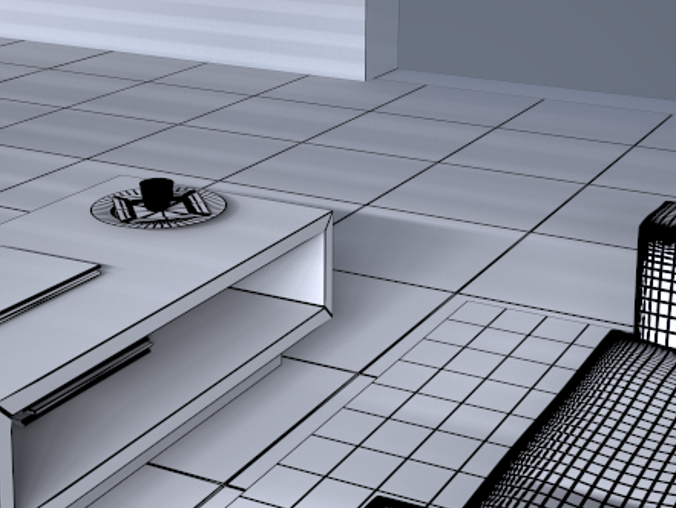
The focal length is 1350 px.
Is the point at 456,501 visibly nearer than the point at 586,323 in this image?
Yes

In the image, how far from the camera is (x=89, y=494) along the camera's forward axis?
9.40 feet

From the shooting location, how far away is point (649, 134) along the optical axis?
5611 millimetres

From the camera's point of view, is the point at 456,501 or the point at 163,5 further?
the point at 163,5

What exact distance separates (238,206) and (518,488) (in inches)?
53.6

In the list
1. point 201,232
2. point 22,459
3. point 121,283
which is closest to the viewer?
point 22,459

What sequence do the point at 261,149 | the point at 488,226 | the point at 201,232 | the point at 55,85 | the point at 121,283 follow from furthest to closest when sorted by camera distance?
the point at 55,85 → the point at 261,149 → the point at 488,226 → the point at 201,232 → the point at 121,283

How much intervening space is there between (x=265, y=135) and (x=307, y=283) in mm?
2203

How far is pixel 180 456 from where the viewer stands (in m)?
3.06

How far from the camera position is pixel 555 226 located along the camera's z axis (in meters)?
4.50

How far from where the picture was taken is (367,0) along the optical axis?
253 inches

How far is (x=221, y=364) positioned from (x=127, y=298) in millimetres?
363

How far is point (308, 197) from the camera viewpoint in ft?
15.7

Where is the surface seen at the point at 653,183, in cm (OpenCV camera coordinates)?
(116, -26, 495)

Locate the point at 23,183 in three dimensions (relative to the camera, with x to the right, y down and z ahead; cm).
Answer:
(-113, -26, 495)

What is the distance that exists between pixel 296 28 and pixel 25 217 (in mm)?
3483

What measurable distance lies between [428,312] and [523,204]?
1.04 meters

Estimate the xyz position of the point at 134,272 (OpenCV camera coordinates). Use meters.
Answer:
(-0.44, 0.03, 3.00)

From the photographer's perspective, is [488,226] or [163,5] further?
[163,5]

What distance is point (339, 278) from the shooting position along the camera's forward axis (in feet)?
13.3

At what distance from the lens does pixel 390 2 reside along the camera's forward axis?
6.64 meters

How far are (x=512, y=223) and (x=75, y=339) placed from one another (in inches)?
85.3

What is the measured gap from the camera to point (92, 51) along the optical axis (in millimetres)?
7209
